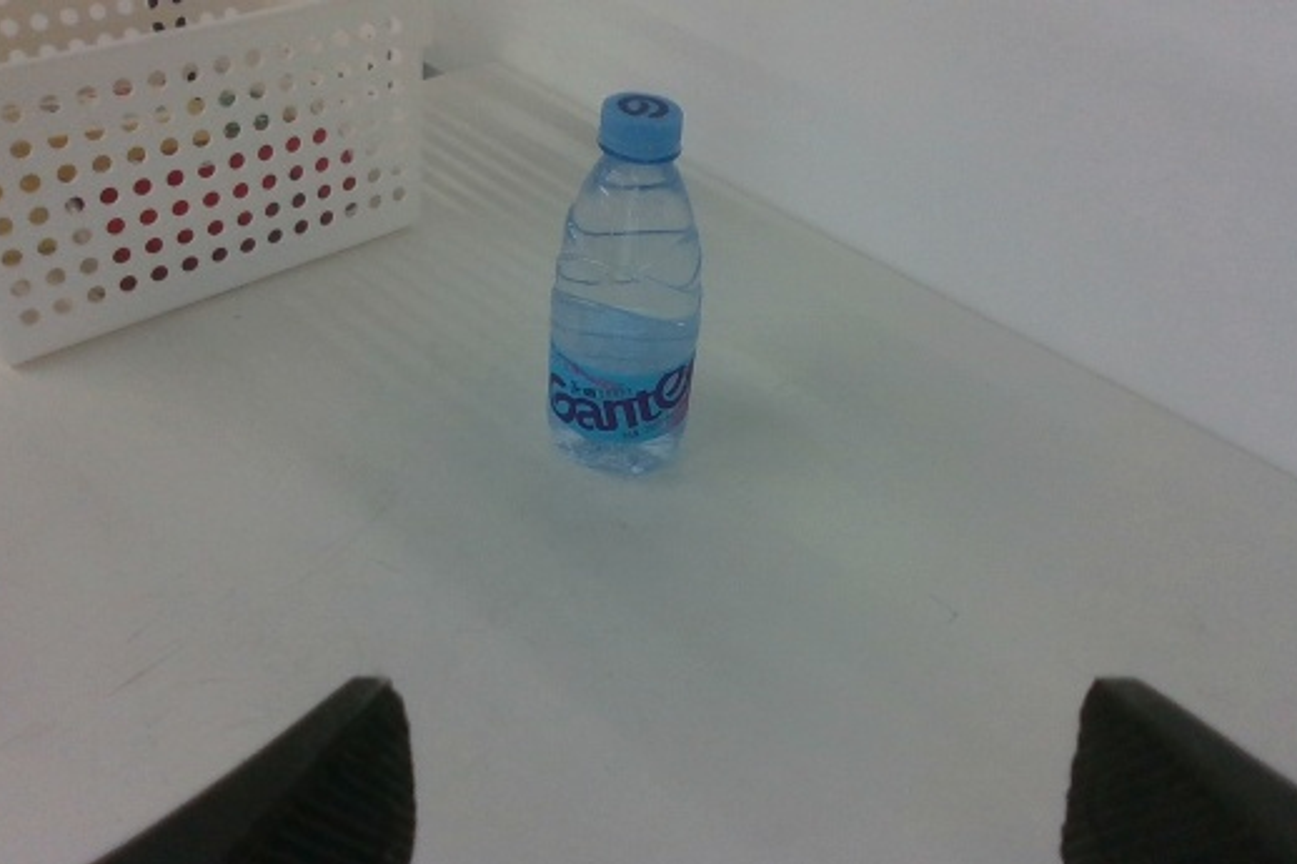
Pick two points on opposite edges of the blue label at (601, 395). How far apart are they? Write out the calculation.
Actual size ≈ 6.0 cm
Edges: (550, 391), (687, 404)
Apparent size = √((687 - 550)² + (404 - 391)²) = 138 px
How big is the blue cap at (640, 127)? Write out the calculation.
Actual size ≈ 3.1 cm
Edges: (599, 127), (682, 127)
Apparent size = 682 - 599 = 83 px
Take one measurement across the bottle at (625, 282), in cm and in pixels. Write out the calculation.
Actual size ≈ 5.8 cm
Edges: (557, 280), (700, 285)
Apparent size = √((700 - 557)² + (285 - 280)²) = 143 px
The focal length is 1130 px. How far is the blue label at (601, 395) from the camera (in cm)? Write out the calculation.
Distance = focal length · actual size / apparent size = 1130 · 6.0 / 138 = 49.1 cm
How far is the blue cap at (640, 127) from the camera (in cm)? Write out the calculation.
Distance = focal length · actual size / apparent size = 1130 · 3.1 / 83 = 42.2 cm
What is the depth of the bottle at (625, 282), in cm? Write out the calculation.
Distance = focal length · actual size / apparent size = 1130 · 5.8 / 143 = 45.8 cm
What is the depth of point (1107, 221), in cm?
58.4
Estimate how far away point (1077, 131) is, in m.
0.57
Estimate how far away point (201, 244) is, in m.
0.57
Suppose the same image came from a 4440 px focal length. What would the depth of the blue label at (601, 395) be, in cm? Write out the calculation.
Distance = focal length · actual size / apparent size = 4440 · 6.0 / 138 = 193.0 cm
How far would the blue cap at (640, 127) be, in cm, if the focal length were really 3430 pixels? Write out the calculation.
Distance = focal length · actual size / apparent size = 3430 · 3.1 / 83 = 128.1 cm
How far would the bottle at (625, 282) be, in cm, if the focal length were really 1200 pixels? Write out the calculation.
Distance = focal length · actual size / apparent size = 1200 · 5.8 / 143 = 48.7 cm
